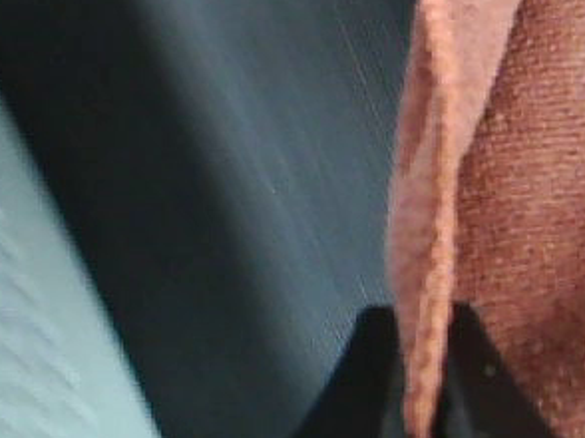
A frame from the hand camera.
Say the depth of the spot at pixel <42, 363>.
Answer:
about 22.1 centimeters
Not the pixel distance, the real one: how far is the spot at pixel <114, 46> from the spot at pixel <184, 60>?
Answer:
about 1.6 centimeters
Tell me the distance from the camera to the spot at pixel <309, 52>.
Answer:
about 21.6 centimeters
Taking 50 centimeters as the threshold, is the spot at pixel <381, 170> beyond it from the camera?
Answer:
no
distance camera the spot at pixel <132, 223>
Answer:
about 24.0 centimeters
